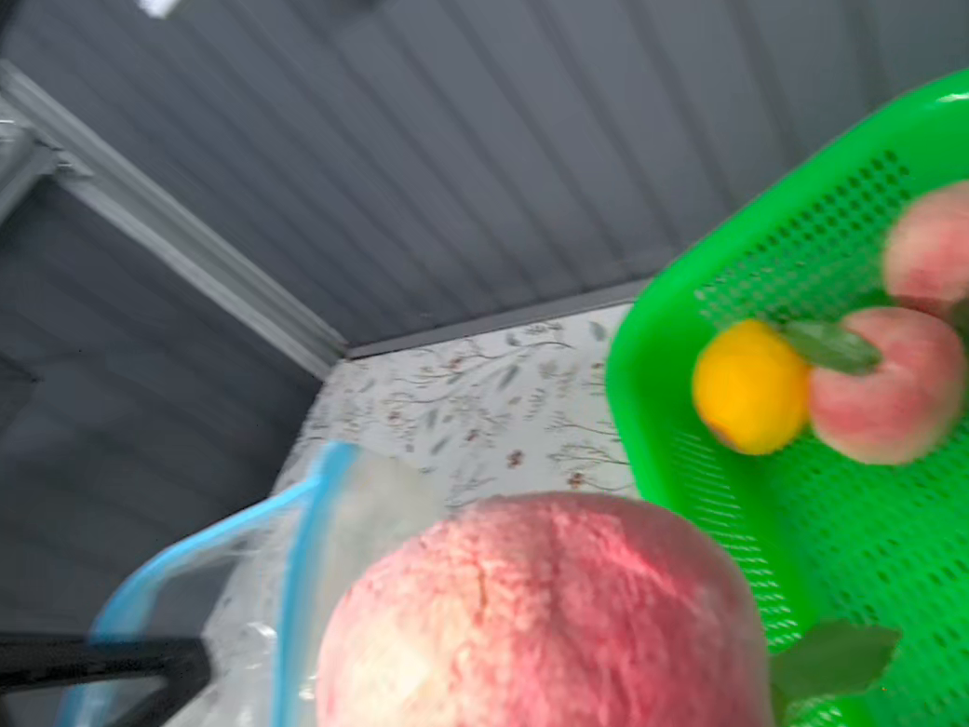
How about the small yellow fruit at (752, 376), does it exceed 3.6 centimeters across?
Answer:
yes
The small yellow fruit at (752, 376) and the pink peach at (882, 415): distance? No need to be exact.
Answer:
Best guess: 7 centimeters.
